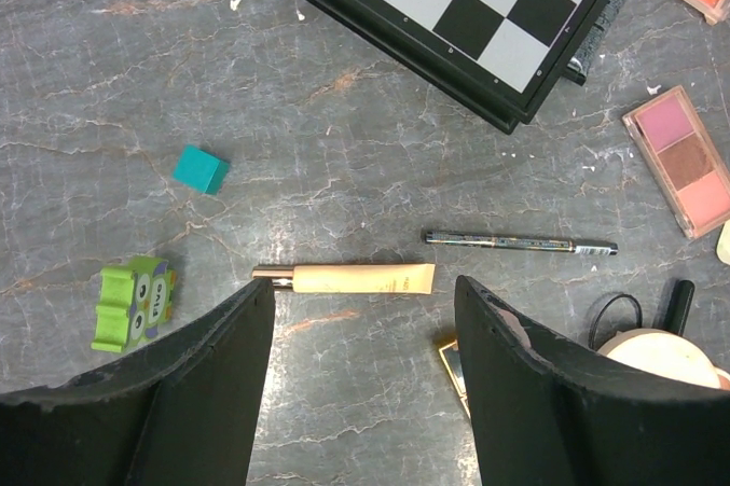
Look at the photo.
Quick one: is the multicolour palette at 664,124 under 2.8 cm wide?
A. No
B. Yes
A

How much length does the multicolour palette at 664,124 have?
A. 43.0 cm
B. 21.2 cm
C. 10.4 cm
C

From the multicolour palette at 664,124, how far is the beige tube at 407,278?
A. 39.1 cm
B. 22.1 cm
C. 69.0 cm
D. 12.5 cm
B

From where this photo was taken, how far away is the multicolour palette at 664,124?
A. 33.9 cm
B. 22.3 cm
A

